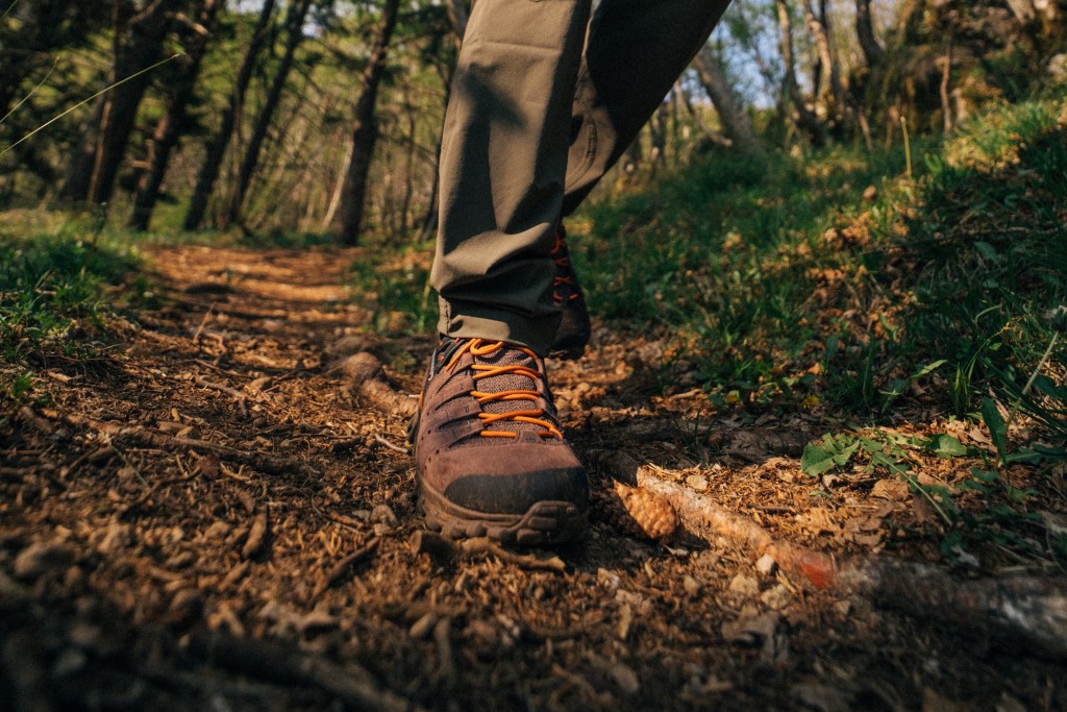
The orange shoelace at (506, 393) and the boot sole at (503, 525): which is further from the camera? orange shoelace
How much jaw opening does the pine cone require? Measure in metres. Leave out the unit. 0.033
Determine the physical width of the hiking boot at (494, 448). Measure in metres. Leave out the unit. 0.107
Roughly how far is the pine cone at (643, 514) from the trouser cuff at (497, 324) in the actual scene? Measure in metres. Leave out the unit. 0.182
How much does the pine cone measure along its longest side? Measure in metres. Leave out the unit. 0.059
